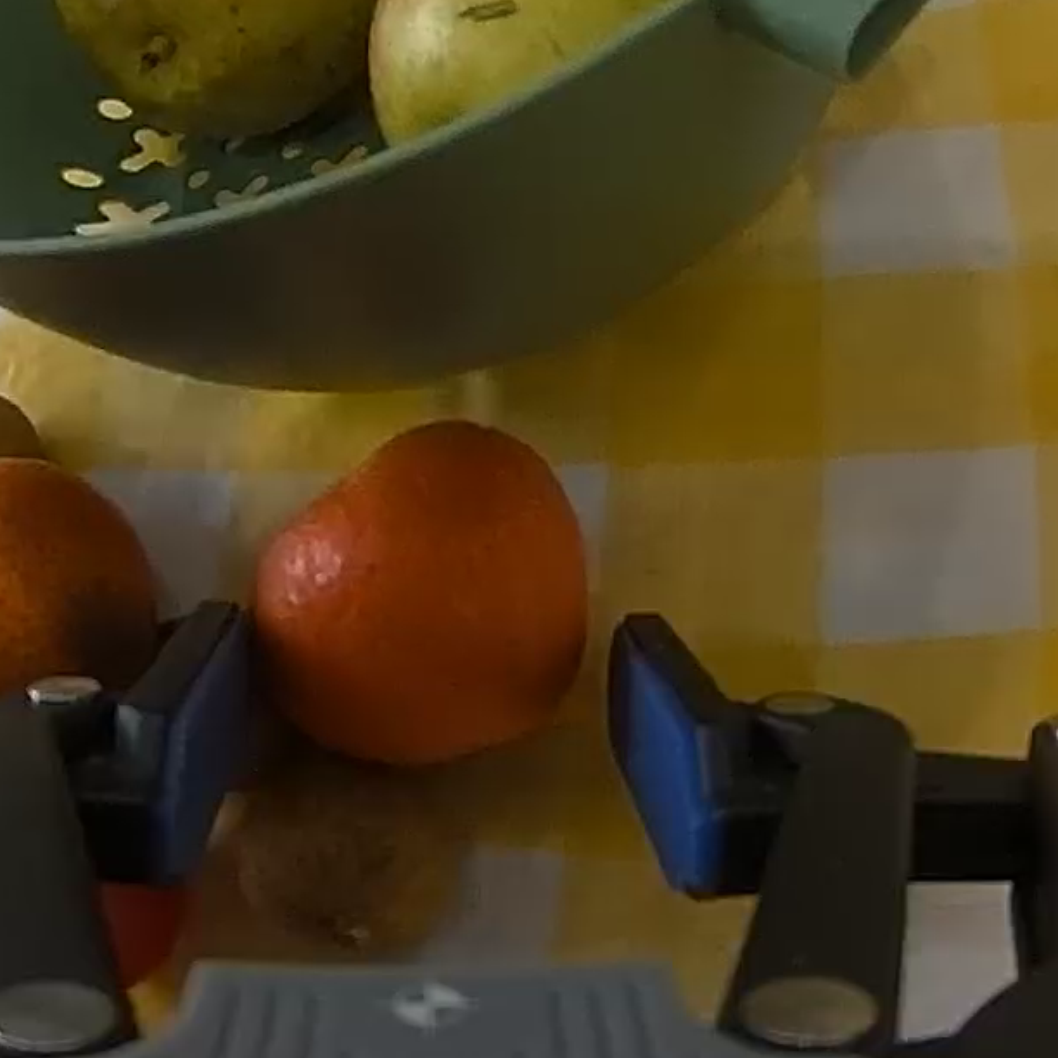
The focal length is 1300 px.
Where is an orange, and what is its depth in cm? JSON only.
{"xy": [417, 609], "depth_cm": 13.5}
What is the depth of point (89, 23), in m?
0.22
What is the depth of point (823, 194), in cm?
20.2
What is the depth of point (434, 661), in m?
0.13
